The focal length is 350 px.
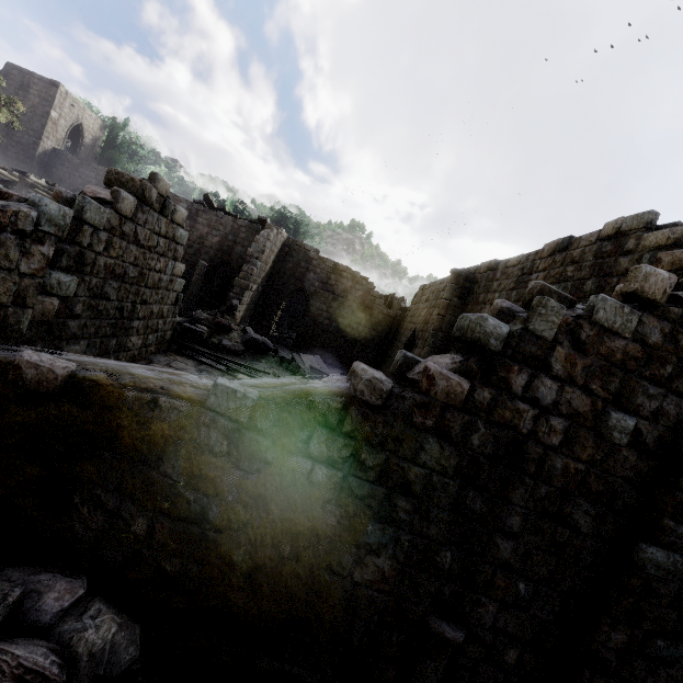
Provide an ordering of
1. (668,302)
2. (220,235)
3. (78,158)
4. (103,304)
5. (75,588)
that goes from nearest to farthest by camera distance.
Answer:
1. (75,588)
2. (668,302)
3. (103,304)
4. (220,235)
5. (78,158)

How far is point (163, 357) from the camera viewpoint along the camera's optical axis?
33.4 ft

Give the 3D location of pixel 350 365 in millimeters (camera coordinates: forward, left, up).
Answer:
(24086, -588, -1677)

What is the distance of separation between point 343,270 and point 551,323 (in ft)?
65.4

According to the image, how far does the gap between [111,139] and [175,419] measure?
1644 inches

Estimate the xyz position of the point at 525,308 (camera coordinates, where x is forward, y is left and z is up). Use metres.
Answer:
(4.86, -2.55, 0.45)

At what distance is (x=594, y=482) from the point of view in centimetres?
443

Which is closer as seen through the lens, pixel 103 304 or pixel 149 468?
pixel 149 468

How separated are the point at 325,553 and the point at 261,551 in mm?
773

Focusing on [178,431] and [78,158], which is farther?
[78,158]

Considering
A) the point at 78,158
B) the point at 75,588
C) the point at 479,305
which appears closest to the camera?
the point at 75,588

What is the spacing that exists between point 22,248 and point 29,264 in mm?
256

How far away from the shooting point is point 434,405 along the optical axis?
169 inches

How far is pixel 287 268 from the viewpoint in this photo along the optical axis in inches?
917

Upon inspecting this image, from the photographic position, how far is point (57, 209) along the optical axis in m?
4.44

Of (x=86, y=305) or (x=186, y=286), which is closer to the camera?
(x=86, y=305)

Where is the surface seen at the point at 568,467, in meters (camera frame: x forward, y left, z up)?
(4.40, -2.85, -1.59)

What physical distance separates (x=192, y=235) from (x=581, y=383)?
23632mm

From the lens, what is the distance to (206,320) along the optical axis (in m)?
15.2

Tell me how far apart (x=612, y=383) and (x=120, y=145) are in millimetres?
42143

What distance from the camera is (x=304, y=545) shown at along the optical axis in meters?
4.26

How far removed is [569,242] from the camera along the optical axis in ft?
27.9

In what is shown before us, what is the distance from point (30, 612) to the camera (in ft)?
11.7
